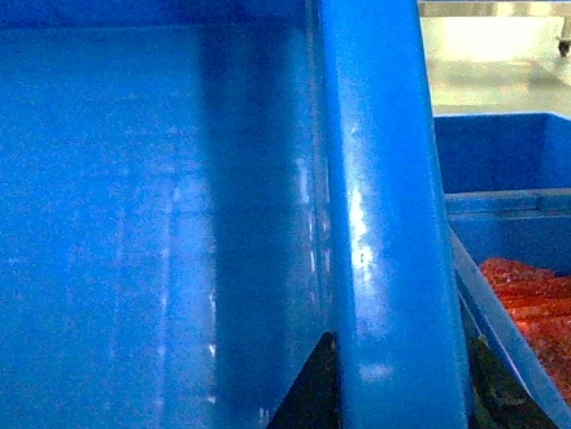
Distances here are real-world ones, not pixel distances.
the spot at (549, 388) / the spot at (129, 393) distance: 20 cm
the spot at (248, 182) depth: 24 cm
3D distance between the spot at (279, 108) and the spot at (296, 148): 2 cm
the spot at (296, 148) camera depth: 24 cm
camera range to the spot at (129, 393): 22 cm
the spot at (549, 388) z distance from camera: 24 cm
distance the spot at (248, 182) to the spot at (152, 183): 5 cm
